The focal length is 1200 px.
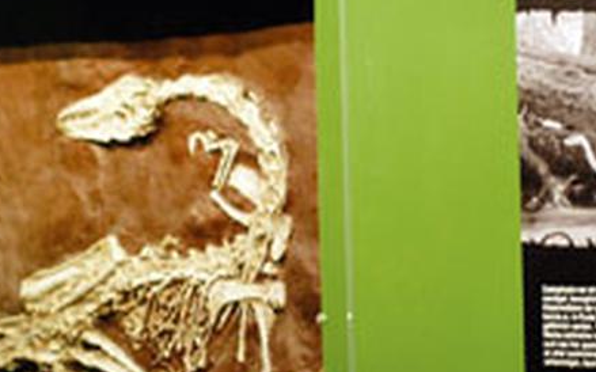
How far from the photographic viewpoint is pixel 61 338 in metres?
3.11

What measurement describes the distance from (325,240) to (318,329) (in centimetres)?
23

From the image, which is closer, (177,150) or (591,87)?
(591,87)

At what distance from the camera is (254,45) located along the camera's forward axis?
9.43ft

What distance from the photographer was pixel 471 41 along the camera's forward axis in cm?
256

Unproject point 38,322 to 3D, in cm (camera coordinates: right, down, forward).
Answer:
(-68, 36, 314)

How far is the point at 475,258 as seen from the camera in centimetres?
254

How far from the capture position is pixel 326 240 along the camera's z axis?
2.70 meters

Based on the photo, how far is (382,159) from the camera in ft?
8.68

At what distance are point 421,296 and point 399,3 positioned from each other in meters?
0.64

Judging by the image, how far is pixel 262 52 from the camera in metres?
2.86

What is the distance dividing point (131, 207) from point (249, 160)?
1.17 ft

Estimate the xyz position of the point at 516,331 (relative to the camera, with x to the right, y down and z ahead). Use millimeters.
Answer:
(462, 308, 2501)

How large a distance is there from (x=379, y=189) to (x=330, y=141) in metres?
0.16

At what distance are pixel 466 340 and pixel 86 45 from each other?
1248 mm

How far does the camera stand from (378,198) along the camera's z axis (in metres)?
2.64

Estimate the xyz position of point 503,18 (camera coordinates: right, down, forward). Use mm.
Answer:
(432, -353, 2528)

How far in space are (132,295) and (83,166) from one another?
1.17 feet

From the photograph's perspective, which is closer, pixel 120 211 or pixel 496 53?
pixel 496 53

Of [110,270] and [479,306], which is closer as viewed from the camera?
[479,306]

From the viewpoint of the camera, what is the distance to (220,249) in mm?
2911
